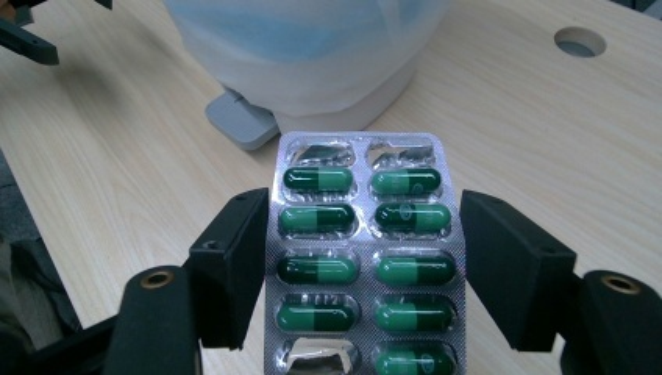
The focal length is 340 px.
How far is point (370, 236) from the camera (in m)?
0.084
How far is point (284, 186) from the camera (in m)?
0.090
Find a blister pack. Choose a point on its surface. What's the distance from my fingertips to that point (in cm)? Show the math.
Where the fingertips would meet: at (357, 207), depth ≈ 11.2 cm
Blister pack: at (366, 316), depth ≈ 8.0 cm
Ahead = object depth − fingertip depth = 8.0 − 11.2 = -3.2 cm
Right of the fingertips ≈ 0.0 cm
Down from the fingertips ≈ 2.4 cm
Total distance = √(ahead² + right² + down²) = √((-3.2)² + 0.0² + 2.4²) = 4.0 cm
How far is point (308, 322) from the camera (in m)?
0.076
